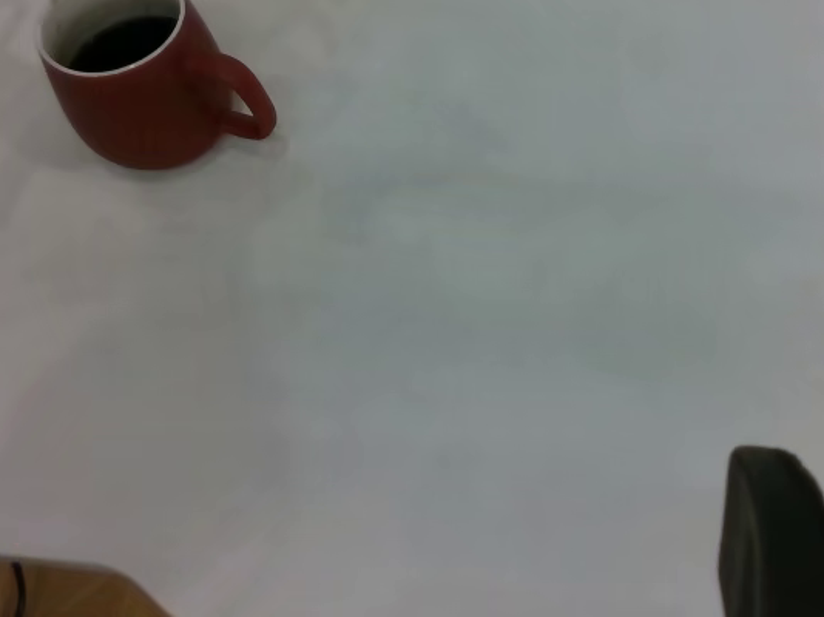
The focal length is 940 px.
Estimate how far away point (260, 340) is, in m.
0.51
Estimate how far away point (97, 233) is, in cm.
54.5
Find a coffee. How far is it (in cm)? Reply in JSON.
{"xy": [125, 42], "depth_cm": 54.3}
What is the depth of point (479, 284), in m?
0.53
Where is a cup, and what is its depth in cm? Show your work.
Pixel: (156, 111)
Endpoints: (79, 135), (206, 28)
Size in the image = sqrt((206 - 79)**2 + (135 - 28)**2) = 166 px
Actual size ~ 9.9 cm
Depth = focal length * actual size / size in the image = 940 * 9.9 / 166 = 56.1 cm
